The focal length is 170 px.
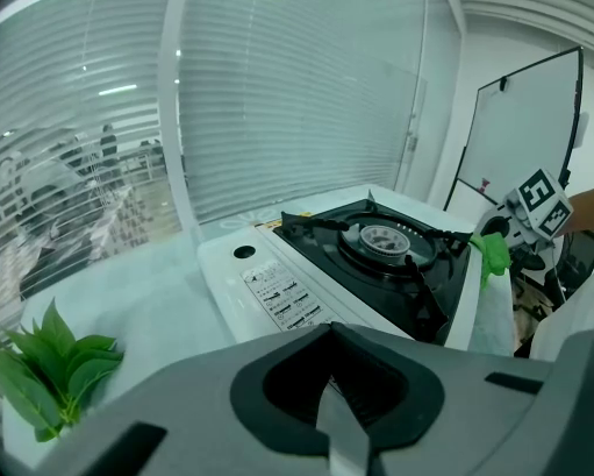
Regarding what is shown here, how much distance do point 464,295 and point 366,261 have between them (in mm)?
111

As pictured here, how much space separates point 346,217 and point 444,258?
0.481 ft

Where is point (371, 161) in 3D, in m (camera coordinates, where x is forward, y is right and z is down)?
(0.715, 0.331, -0.354)

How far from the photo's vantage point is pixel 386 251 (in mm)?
187

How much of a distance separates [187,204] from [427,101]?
144.1 centimetres

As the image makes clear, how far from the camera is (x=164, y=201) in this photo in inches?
13.33

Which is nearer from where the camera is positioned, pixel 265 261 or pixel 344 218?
pixel 265 261

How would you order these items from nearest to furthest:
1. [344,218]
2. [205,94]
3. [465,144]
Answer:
[344,218], [205,94], [465,144]

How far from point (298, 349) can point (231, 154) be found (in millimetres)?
438

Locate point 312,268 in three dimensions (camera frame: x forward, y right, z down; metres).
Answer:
(0.166, 0.014, 0.029)

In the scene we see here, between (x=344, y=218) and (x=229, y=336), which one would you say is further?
(x=344, y=218)

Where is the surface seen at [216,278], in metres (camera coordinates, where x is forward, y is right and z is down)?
(0.159, -0.075, 0.038)

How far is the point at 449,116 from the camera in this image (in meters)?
1.118

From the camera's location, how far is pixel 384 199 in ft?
1.886

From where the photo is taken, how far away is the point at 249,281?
15.1 centimetres

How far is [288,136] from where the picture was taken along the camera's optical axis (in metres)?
0.454

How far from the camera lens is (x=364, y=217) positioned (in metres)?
0.260

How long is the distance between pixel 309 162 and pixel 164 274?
1.586 feet

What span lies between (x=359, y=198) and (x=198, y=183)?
0.486m

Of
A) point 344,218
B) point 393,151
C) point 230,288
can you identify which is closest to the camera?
point 230,288

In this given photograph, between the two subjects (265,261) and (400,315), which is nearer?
(400,315)

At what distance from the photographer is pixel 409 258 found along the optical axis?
0.152 m

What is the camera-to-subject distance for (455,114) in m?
1.105
